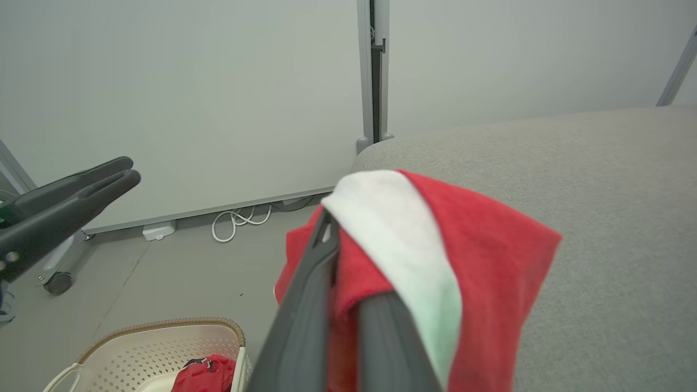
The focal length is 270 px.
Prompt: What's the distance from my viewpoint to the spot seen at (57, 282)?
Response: Depth: 70.4cm.

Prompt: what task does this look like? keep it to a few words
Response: moving laundry, maybe sorting or folding

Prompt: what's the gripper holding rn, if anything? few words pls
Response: a red and white cloth

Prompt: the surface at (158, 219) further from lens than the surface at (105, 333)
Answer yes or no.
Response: yes

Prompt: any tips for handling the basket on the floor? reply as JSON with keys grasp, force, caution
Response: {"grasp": "hold by the rim or handle", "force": "moderate", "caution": "keep it level so the contents don't spill"}

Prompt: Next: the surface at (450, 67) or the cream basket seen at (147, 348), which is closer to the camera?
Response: Looks like the cream basket seen at (147, 348).

